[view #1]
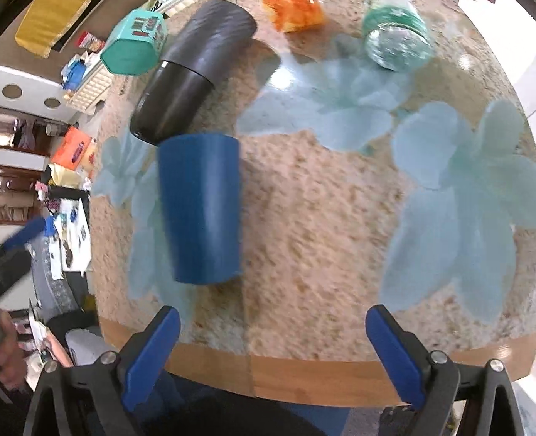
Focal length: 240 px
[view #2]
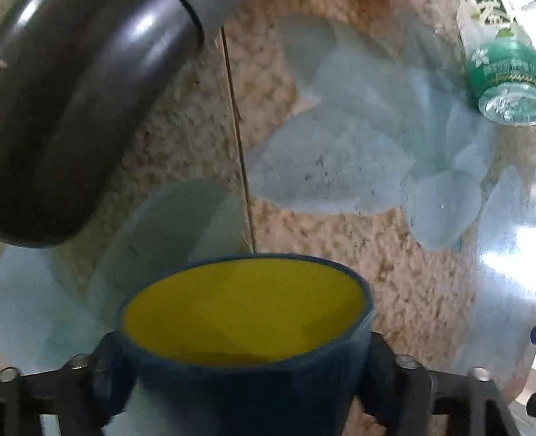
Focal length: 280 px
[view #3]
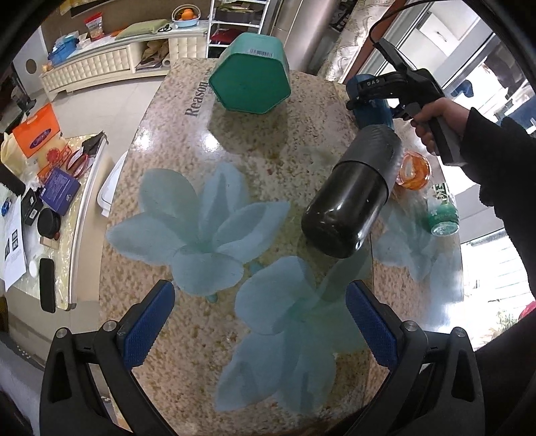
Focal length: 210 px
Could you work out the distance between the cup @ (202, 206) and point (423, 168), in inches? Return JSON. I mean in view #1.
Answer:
{"answer_in": 7.1}
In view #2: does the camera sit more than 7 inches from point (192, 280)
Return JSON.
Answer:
{"answer": false}
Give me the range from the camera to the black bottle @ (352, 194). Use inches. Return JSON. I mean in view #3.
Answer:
{"answer_in": 7.2}
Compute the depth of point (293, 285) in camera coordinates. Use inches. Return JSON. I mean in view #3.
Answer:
{"answer_in": 8.4}
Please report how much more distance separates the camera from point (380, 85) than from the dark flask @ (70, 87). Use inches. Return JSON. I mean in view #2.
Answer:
{"answer_in": 3.1}
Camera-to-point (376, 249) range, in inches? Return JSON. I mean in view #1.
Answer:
{"answer_in": 6.9}
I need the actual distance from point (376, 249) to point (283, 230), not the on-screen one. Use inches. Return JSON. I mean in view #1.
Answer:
{"answer_in": 3.2}
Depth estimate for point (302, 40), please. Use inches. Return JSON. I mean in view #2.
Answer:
{"answer_in": 4.8}
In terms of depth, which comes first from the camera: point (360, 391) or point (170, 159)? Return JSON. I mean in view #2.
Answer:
{"answer": "point (360, 391)"}
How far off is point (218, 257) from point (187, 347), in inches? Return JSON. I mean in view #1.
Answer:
{"answer_in": 6.0}
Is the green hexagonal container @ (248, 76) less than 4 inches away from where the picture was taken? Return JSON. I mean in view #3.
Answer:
{"answer": false}
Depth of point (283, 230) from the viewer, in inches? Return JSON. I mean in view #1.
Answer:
{"answer_in": 8.2}
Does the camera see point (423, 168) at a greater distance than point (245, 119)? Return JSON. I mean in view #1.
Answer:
{"answer": false}
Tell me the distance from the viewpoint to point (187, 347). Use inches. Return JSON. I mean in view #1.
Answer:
{"answer_in": 9.6}
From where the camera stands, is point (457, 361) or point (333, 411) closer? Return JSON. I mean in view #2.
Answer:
{"answer": "point (333, 411)"}
